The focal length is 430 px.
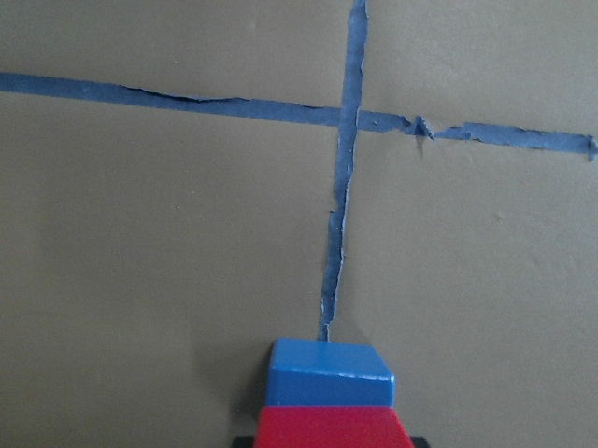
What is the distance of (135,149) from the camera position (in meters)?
0.22

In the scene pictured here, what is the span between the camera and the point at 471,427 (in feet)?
0.72

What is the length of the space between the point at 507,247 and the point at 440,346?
6.1cm

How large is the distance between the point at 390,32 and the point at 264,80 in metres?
0.07

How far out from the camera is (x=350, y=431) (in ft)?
0.48

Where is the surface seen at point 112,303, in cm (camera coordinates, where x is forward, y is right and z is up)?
(21.7, -9.3, -3.9)

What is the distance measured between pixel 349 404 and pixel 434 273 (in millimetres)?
85

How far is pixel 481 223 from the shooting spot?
0.728ft

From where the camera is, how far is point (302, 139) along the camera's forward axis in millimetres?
222

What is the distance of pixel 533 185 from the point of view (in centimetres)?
22.3

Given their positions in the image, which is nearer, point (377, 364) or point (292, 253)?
point (377, 364)

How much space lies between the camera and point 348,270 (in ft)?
0.72

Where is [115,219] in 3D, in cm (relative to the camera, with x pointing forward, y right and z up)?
(21.9, -9.3, 0.3)

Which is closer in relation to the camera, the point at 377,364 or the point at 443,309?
the point at 377,364

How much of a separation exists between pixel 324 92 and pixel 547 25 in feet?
0.40

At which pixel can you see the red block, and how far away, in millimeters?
(334,427), 148 millimeters

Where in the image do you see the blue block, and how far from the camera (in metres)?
(330, 373), 0.169 metres

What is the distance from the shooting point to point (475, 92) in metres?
0.22

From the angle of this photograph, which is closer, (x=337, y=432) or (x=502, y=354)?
(x=337, y=432)
